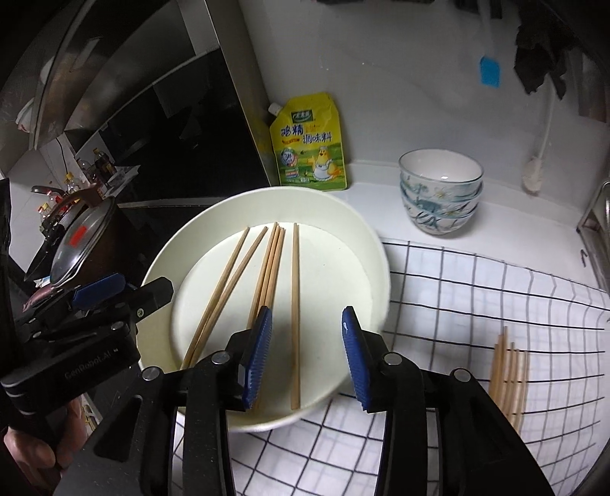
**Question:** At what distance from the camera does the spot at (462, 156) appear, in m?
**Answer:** 0.256 meters

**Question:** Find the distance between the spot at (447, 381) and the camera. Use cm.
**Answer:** 6.3 centimeters

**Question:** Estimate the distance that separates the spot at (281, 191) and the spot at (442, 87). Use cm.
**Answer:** 29.0 centimeters

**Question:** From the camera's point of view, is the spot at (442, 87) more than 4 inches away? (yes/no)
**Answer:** yes

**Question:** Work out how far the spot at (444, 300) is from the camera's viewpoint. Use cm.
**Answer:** 24.3 centimeters

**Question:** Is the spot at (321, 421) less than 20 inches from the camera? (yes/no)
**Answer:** yes

